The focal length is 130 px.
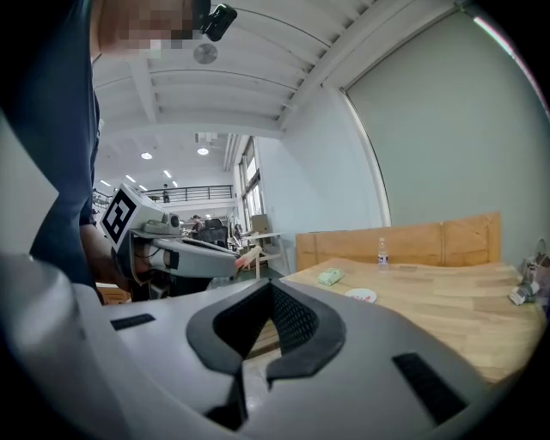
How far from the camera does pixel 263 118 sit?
6.349 ft

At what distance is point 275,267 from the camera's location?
250.0 centimetres

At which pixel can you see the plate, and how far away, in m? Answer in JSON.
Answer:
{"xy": [361, 295], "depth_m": 0.522}

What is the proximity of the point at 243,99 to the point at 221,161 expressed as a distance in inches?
207.03

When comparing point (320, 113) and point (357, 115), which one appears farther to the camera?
point (320, 113)

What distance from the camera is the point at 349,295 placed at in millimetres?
557

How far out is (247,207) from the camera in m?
5.668

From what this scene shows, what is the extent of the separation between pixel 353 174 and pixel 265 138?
2.519 metres

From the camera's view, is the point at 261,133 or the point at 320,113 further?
the point at 261,133

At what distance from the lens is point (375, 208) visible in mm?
928

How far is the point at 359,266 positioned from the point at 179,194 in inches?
294.30

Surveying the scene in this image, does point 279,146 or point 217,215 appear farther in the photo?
point 217,215

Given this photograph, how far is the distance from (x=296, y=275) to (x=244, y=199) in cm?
521.6

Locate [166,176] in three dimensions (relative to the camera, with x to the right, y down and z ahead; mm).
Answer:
(-5329, -2002, 5126)

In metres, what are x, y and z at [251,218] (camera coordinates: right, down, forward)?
(-0.527, 0.029, 2.854)

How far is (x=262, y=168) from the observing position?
317.0 cm

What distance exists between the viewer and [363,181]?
1001 millimetres

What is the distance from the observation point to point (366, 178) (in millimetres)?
972
